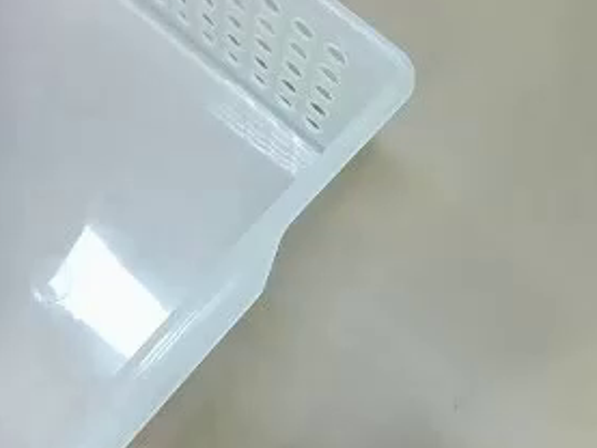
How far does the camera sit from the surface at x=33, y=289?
Looks like 253 millimetres.

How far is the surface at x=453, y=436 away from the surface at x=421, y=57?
Just about 138 millimetres.

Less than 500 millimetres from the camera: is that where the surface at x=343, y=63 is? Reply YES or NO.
YES.

